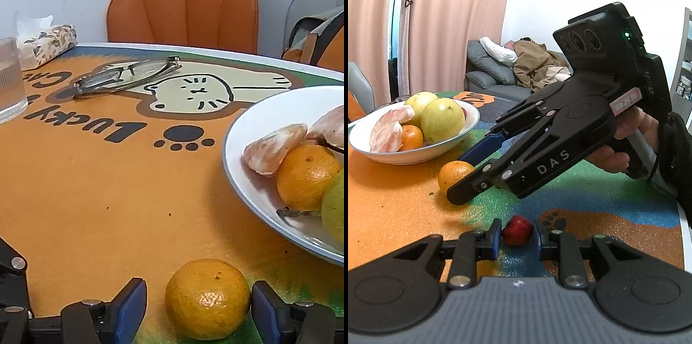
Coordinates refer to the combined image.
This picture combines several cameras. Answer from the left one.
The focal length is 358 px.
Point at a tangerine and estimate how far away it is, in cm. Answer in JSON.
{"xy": [208, 299], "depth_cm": 14.7}
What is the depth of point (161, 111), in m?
0.36
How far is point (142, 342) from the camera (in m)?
0.17
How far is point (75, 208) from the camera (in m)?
0.25
